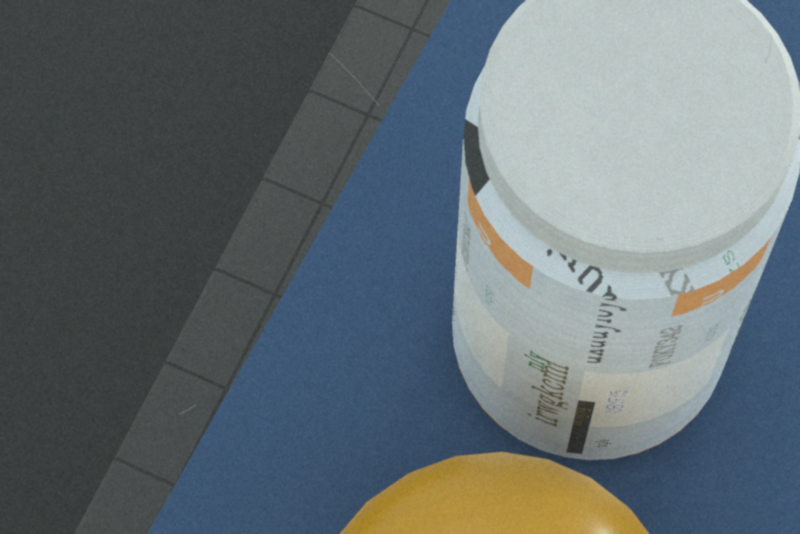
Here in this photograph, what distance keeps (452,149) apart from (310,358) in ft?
0.219

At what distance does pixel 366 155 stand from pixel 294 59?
1084mm

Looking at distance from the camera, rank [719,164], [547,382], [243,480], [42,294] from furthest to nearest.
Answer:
[42,294], [243,480], [547,382], [719,164]

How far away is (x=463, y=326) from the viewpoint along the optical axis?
530mm

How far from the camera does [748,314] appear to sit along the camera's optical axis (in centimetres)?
57.1

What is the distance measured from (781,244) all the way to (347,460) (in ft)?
0.402

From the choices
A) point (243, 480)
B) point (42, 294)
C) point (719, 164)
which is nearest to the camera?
point (719, 164)

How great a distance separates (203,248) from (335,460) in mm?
1060

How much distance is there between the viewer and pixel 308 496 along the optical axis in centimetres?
55.5

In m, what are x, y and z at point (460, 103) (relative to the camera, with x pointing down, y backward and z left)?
(-0.042, -0.592, -0.016)

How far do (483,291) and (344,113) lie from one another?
48.0 cm

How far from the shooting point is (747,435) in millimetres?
560

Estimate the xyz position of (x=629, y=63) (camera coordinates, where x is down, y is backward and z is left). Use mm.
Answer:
(-39, -444, -44)

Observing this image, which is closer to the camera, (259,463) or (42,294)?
(259,463)

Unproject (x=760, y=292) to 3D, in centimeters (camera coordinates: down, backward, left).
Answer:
(0.6, -57.3, -9.0)

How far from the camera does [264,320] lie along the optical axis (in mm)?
930

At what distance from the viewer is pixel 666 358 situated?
1.594ft

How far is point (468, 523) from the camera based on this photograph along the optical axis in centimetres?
47.6

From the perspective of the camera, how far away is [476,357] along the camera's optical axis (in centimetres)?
53.2

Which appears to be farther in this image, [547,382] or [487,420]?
[487,420]

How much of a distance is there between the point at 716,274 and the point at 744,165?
0.024m

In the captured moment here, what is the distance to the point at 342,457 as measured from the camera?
558mm

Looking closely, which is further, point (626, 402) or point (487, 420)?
point (487, 420)
